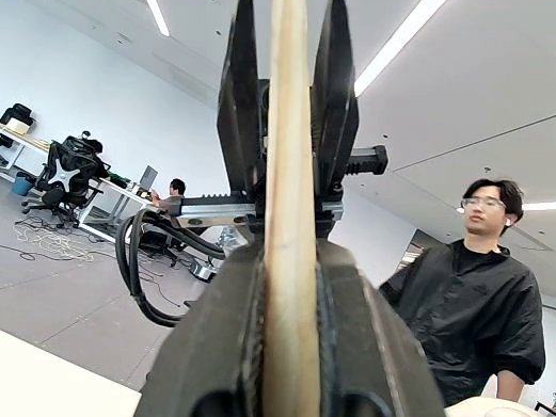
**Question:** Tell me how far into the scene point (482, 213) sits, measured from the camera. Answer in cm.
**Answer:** Estimated at 103.4 cm.

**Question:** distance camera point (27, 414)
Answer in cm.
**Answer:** I'd say 41.8 cm.

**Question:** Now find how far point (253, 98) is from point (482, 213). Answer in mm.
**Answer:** Around 1147 mm.

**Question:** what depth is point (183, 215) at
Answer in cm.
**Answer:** Somewhere near 15.1 cm.

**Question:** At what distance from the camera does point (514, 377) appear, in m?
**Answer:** It's roughly 0.925 m from the lens.

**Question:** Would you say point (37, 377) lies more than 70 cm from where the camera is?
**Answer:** nope

